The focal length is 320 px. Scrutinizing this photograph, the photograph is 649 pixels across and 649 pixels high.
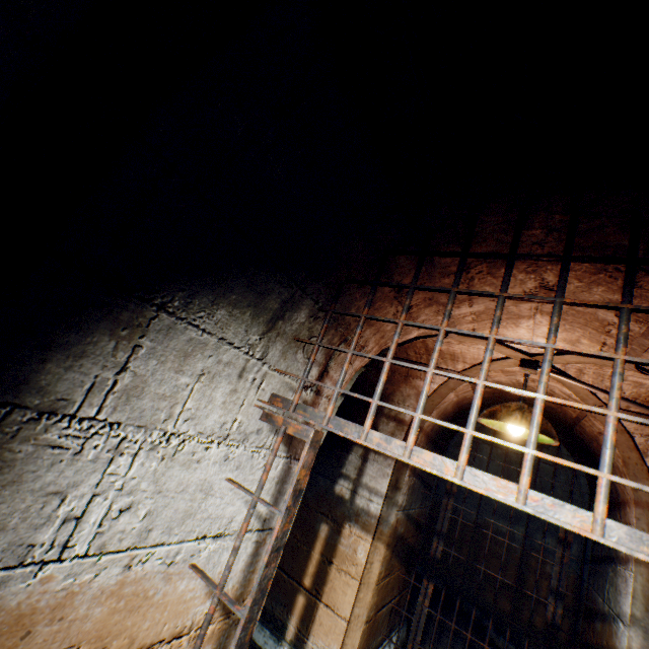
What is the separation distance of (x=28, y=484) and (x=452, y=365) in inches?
111

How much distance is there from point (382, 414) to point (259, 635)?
2.41 metres

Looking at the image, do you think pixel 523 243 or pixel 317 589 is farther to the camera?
pixel 317 589

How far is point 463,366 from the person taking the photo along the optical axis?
2844mm

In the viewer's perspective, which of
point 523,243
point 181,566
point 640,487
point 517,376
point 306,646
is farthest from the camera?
point 306,646

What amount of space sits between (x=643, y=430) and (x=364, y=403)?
7.34ft

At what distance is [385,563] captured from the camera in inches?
125

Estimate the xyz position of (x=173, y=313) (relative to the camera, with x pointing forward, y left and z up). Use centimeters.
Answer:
(94, 44, 3)

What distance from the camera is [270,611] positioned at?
3.22m

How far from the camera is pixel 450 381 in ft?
9.93

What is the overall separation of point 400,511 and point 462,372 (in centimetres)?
160

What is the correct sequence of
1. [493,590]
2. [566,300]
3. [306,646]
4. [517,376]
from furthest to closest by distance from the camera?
[493,590] → [306,646] → [517,376] → [566,300]

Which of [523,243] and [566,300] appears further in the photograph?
[523,243]

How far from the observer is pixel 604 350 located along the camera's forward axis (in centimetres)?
171

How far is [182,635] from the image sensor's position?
3.90 feet

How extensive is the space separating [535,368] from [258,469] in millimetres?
1968

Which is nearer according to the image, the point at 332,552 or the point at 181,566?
the point at 181,566

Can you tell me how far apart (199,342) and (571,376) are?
2533 mm

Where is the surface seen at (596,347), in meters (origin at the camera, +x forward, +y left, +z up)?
(1.73, -1.45, -0.12)

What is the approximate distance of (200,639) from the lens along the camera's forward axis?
104 cm

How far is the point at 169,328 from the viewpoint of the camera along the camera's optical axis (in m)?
0.95

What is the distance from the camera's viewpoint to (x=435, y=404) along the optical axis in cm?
324

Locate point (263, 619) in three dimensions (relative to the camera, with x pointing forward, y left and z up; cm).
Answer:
(321, 61, -292)
